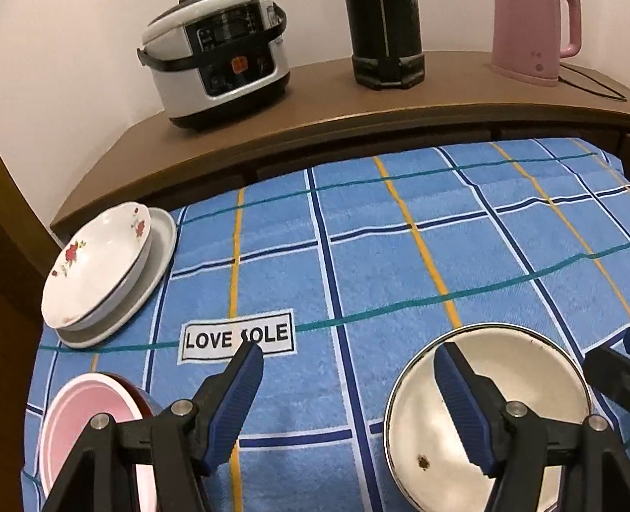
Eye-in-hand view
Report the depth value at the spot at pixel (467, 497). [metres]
0.108 metres
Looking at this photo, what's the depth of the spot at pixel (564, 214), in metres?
0.230 metres
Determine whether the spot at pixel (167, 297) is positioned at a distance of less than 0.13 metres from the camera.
no
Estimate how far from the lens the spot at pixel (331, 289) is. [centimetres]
23.1 centimetres
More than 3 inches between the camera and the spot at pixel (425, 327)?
yes
